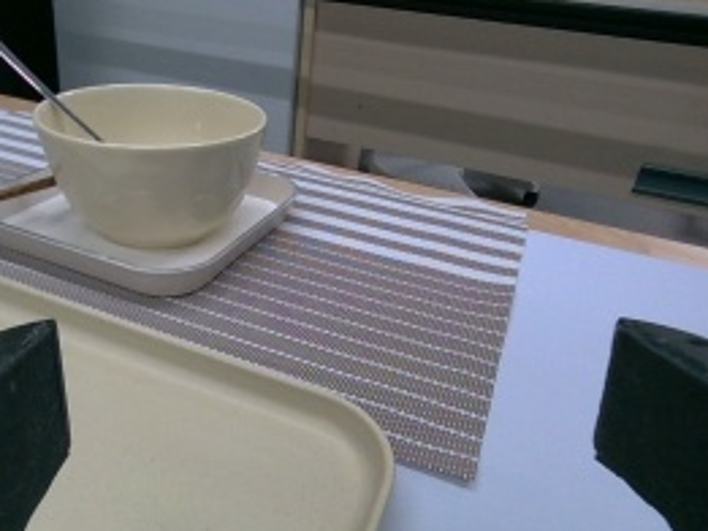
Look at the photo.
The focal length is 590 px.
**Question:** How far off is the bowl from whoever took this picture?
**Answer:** about 27.6 cm

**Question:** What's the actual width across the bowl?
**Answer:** about 9.8 cm

